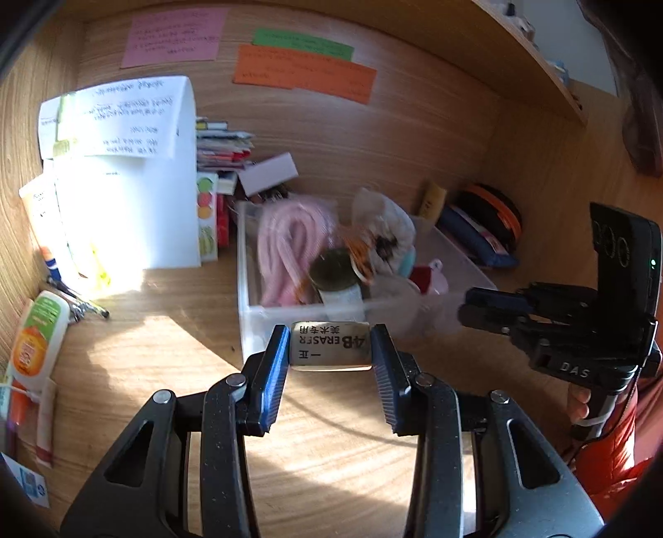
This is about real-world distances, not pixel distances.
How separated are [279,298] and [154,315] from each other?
0.133 metres

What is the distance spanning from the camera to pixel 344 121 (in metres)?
0.352

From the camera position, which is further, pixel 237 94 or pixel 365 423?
pixel 237 94

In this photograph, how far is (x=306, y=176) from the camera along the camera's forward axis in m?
0.391

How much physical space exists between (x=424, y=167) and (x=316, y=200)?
33.9cm

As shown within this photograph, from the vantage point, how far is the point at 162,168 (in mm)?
195

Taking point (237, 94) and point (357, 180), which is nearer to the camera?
point (237, 94)

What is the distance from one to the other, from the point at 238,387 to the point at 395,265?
20.5cm

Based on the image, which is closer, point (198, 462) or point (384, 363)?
point (384, 363)

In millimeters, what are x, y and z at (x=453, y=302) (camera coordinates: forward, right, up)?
(217, 114, -32)

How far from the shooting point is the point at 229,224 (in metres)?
0.313

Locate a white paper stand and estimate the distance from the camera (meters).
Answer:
(124, 174), 0.181 meters

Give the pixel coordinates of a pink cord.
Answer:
(286,244)

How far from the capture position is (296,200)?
214 millimetres

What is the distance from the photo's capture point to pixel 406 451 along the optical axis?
15.6cm

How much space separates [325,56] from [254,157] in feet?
0.617

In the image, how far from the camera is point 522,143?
367mm

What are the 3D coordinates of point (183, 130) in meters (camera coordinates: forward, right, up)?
(0.178, -0.134, 0.125)

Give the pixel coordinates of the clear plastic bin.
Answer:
[243,265]

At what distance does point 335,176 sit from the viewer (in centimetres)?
40.7
